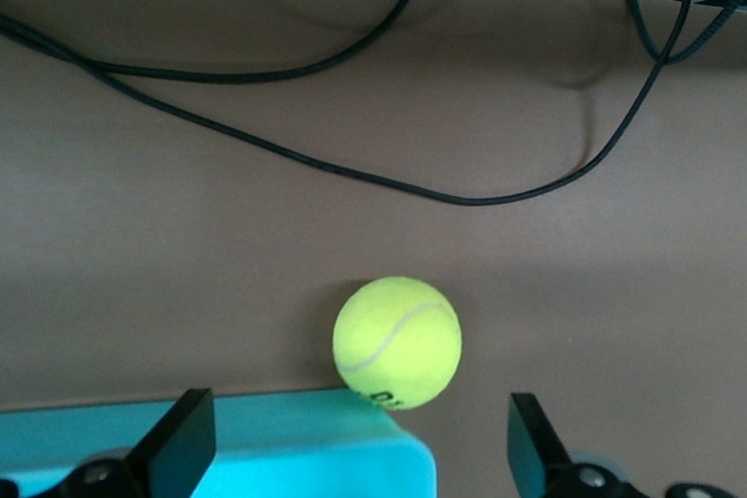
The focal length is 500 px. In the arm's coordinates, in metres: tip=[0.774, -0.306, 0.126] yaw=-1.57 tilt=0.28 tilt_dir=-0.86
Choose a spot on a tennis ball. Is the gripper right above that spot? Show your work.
Tennis ball: at (397, 336)
Spot straight below the gripper: (338, 352)
Gap right in the picture ≈ 0.027 m
Gap up in the picture ≈ 0.009 m
Picture right, in the arm's axes = (cos(yaw), sin(yaw)) = (cos(-1.57), sin(-1.57)) = (0.001, -1.000)
Picture up, in the arm's axes = (-sin(yaw), cos(yaw)) = (1.000, 0.001)
Move = gap right * picture right + gap up * picture up = 0.027 * (0.001, -1.000) + 0.009 * (1.000, 0.001) = (0.009, -0.027) m
Target = tip + move = (0.774, -0.306) + (0.009, -0.027) = (0.783, -0.333) m
Distance to move = sqrt(0.009^2 + (-0.027)^2) = 0.028 m
Lined up (within 0.02 m)? 0.028 >= 0.02, so no
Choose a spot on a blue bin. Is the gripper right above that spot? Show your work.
Blue bin: at (261, 481)
Spot straight below the gripper: (338, 352)
Gap right in the picture ≈ -0.039 m
Gap up in the picture ≈ -0.074 m
Picture right, in the arm's axes = (cos(yaw), sin(yaw)) = (cos(-1.57), sin(-1.57)) = (0.001, -1.000)
Picture up, in the arm's axes = (-sin(yaw), cos(yaw)) = (1.000, 0.001)
Move = gap right * picture right + gap up * picture up = -0.039 * (0.001, -1.000) + (-0.074) * (1.000, 0.001) = (-0.074, 0.039) m
Target = tip + move = (0.774, -0.306) + (-0.074, 0.039) = (0.700, -0.267) m
Distance to move = sqrt((-0.074)^2 + 0.039^2) = 0.084 m
Lined up (within 0.02 m)? 0.084 >= 0.02, so no
